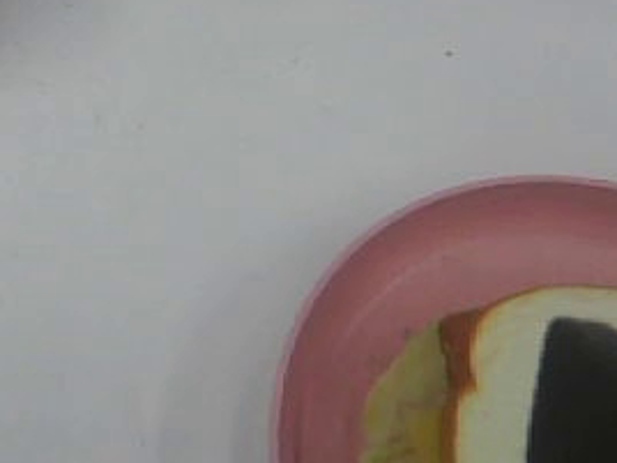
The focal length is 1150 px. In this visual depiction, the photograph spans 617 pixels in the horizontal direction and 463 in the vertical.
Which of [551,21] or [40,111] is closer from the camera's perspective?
[40,111]

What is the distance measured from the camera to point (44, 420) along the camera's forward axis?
389 mm

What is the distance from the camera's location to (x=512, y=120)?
47.8cm

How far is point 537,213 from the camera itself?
17.02 inches

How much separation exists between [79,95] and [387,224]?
14.5 cm

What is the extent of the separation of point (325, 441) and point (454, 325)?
0.056 meters

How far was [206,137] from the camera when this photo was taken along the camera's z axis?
460mm

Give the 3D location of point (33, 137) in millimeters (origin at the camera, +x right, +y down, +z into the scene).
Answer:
(-110, -37, 453)

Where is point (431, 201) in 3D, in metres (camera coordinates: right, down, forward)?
(0.043, -0.011, 0.415)

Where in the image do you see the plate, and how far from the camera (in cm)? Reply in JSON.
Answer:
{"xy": [549, 222], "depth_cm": 43.4}

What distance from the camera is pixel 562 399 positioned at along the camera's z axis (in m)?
0.117

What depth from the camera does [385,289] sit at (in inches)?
16.33

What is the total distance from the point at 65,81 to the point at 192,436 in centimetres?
16.4

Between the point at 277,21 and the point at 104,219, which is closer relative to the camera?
the point at 104,219

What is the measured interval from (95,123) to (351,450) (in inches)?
6.62

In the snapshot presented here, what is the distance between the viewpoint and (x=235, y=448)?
0.390 m

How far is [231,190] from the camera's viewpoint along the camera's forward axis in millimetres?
446

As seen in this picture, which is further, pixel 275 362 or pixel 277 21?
pixel 277 21
